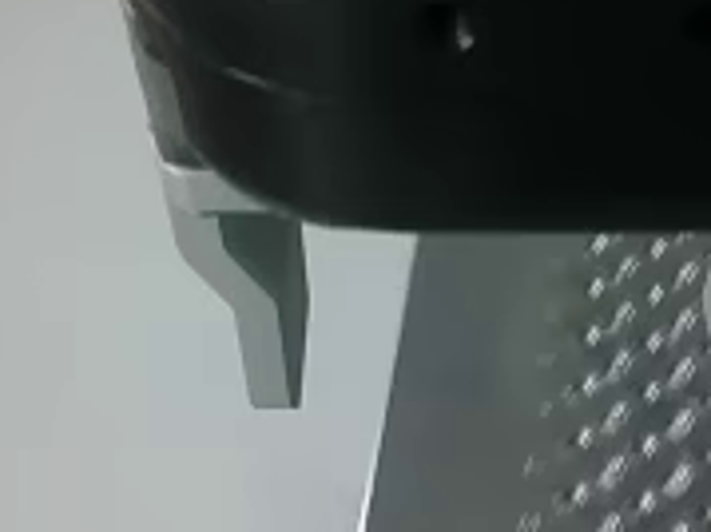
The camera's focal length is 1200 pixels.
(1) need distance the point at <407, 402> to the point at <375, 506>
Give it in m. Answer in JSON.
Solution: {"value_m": 0.038}
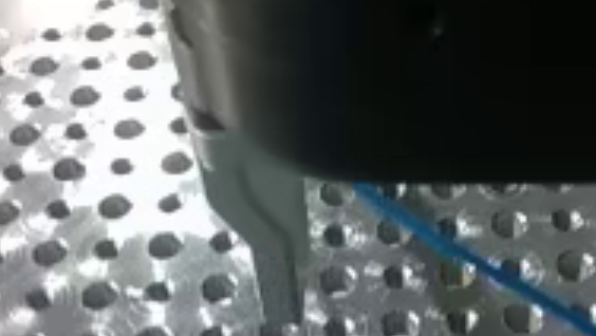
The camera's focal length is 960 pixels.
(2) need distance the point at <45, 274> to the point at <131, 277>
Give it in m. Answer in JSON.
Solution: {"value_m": 0.021}
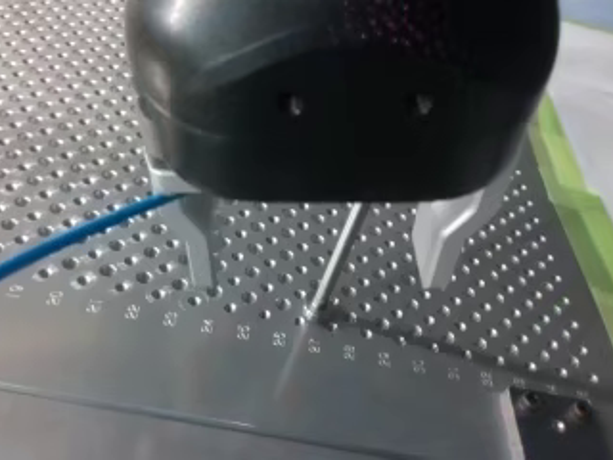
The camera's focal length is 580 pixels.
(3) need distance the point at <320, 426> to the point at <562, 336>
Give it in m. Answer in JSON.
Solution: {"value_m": 0.182}
